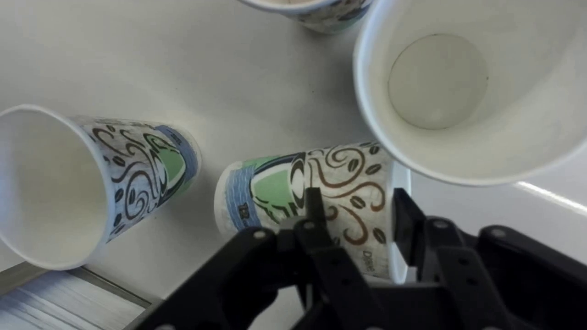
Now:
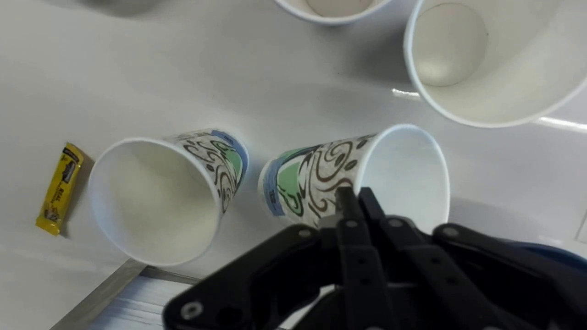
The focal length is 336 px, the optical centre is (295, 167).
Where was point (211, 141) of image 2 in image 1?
[145, 134]
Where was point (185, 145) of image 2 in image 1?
[96, 129]
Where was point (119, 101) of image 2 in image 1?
[80, 75]
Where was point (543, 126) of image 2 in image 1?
[540, 200]
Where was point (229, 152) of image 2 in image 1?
[166, 151]
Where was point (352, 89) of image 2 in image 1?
[326, 111]
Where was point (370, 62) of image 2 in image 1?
[350, 85]
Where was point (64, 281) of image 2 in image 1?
out of view
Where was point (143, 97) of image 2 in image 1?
[105, 76]
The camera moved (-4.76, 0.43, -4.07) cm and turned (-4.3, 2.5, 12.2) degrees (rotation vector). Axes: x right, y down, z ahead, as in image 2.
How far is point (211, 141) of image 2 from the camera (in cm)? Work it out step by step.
Same point in image 1: (145, 134)
Lens distortion: small
Without the rotation = (145, 134) rotated by (4.3, -2.5, -12.2) degrees = (120, 143)
Parallax in x = 120 - 211 = -91 px
Pixels from centre = 120 - 295 = -175 px
Depth = (focal length · move right - pixels from centre · move ahead) / parallax = (336 · (-4.76) - (-175) · (-4.07)) / (-91) = (-1599.36 - 712.25) / (-91) = -2311.61 / (-91) = 25.4 cm
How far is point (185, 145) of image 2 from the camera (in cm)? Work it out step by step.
Same point in image 1: (96, 129)
Lens distortion: small
Without the rotation = (96, 129) rotated by (4.3, -2.5, -12.2) degrees = (68, 148)
Parallax in x = 68 - 185 = -117 px
Pixels from centre = 68 - 295 = -227 px
Depth = (focal length · move right - pixels from centre · move ahead) / parallax = (336 · (-4.76) - (-227) · (-4.07)) / (-117) = (-1599.36 - 923.89) / (-117) = -2523.25 / (-117) = 21.6 cm
